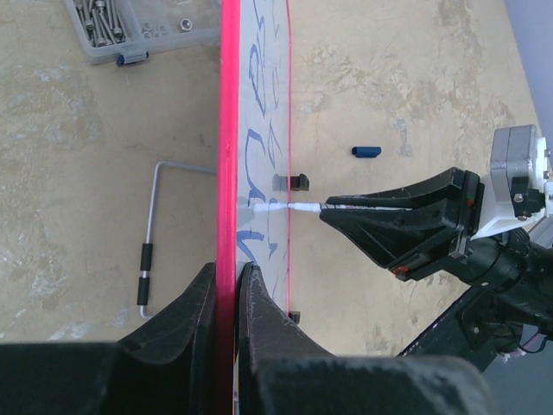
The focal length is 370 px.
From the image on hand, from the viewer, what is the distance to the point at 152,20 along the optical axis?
35.9 centimetres

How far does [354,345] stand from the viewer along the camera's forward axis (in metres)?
0.480

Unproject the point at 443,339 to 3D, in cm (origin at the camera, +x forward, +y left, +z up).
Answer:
(55.8, -24.5, -19.4)

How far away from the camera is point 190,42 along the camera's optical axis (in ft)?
1.230

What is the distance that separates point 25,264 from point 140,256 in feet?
0.317

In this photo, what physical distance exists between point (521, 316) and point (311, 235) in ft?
1.245

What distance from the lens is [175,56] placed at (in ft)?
1.224

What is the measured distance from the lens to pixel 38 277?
1.004ft

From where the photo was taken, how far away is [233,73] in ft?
0.392

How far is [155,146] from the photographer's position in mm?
360

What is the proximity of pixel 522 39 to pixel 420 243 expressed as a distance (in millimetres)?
590

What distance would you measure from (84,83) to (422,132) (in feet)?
1.474

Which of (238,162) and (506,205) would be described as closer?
(238,162)

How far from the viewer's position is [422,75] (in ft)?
1.837

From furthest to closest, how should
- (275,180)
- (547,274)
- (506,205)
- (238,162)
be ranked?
(547,274)
(506,205)
(275,180)
(238,162)

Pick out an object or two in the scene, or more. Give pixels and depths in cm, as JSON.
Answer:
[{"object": "bent metal rod", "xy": [149, 234], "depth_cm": 35.3}, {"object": "blue cap", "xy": [367, 151], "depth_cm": 48.6}]

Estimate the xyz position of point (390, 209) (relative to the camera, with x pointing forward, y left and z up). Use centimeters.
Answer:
(32.6, -9.8, -0.2)

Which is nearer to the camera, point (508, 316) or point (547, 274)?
point (547, 274)
